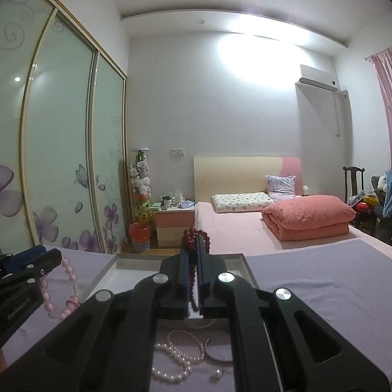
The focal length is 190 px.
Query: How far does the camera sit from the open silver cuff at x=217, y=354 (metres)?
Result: Approx. 0.19 metres.
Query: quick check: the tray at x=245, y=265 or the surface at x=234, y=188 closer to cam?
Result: The tray at x=245, y=265.
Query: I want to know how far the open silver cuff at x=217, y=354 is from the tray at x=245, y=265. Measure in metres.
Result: Approx. 0.23 metres.
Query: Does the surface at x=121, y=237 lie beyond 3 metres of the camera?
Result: No.
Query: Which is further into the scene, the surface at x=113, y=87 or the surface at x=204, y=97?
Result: The surface at x=204, y=97.
